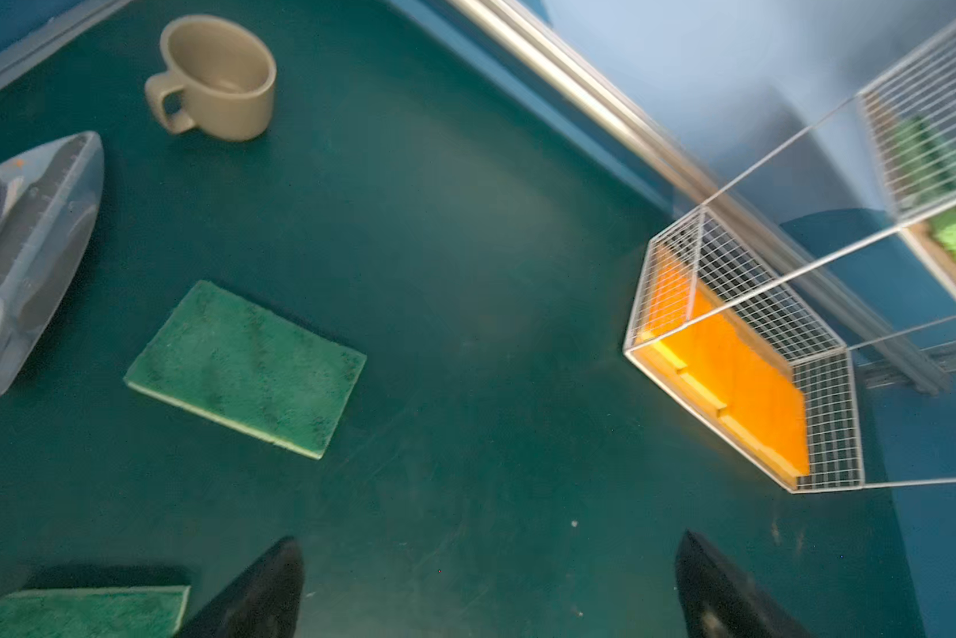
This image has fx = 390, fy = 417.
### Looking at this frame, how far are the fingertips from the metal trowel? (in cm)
31 centimetres from the fingertips.

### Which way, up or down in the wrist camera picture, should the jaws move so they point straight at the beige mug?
Up in the wrist-cam view.

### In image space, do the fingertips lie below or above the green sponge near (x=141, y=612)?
The fingertips appear above the green sponge near (x=141, y=612) in the photo.

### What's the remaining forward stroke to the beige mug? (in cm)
Around 26 centimetres forward.

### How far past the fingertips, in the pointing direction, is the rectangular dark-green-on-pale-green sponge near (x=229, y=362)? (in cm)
14 centimetres along the approach axis.

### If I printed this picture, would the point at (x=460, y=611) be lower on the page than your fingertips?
Yes.

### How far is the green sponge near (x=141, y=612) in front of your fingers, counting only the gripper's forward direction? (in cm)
About 5 centimetres.

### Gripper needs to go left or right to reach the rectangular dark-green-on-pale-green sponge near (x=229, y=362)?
Pretty sure it's left.

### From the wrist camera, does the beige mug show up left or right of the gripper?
I'd say left.

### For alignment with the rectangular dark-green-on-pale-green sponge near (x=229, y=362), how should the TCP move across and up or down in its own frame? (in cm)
Move 16 centimetres left and 5 centimetres down.

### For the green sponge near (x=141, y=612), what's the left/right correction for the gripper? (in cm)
It's 18 centimetres left.

